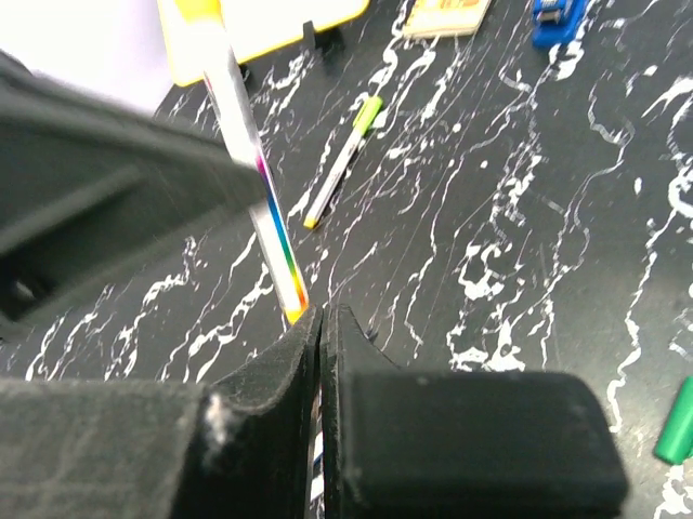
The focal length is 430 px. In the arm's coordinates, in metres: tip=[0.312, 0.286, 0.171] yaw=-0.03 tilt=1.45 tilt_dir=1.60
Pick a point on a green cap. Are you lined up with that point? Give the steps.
Green cap: pixel (369, 110)
Where the gripper would land if it went straight down: (449, 402)
Error right in the picture ≈ -0.031 m
Error up in the picture ≈ 0.268 m
Picture right, in the arm's axes = (cos(yaw), sin(yaw)) = (cos(-0.03), sin(-0.03)) = (1.000, -0.030)
Picture up, in the arm's axes = (-sin(yaw), cos(yaw)) = (0.030, 1.000)
Move = error right × picture right + error up × picture up = -0.031 × (1.000, -0.030) + 0.268 × (0.030, 1.000) = (-0.023, 0.269) m
New position = tip + move = (0.312, 0.286) + (-0.023, 0.269) = (0.289, 0.555) m
Length of the move = √((-0.023)² + 0.269²) = 0.270 m
Lined up (within 0.02 m)? 0.270 ≥ 0.02, so no
